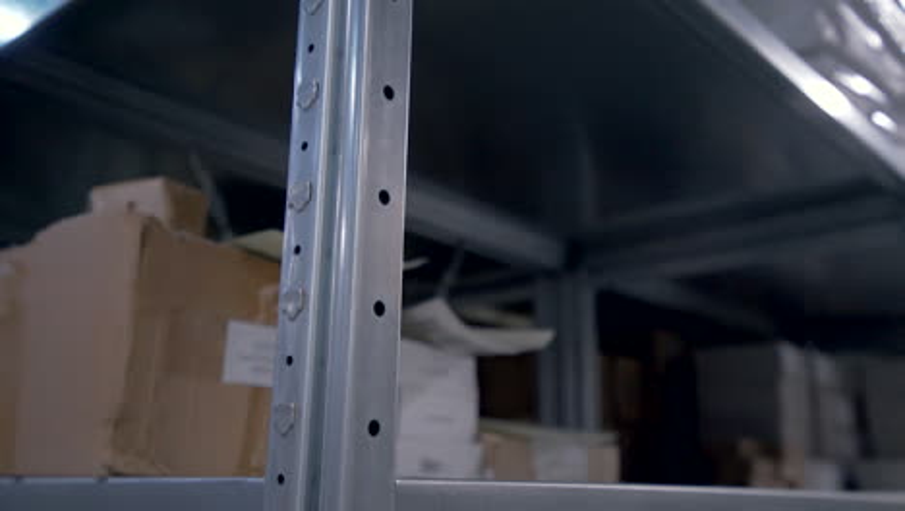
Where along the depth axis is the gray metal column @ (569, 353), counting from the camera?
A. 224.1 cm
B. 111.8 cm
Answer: A
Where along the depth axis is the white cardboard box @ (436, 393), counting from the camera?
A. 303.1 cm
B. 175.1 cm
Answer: B
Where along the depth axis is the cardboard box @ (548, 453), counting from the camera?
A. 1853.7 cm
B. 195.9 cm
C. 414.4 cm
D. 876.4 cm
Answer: B
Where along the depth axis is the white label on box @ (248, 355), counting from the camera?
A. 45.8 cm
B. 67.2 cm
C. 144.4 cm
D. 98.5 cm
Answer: C
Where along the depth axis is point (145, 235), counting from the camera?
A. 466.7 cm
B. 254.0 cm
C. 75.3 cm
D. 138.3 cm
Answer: D
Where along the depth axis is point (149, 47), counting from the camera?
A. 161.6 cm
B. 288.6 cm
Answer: A
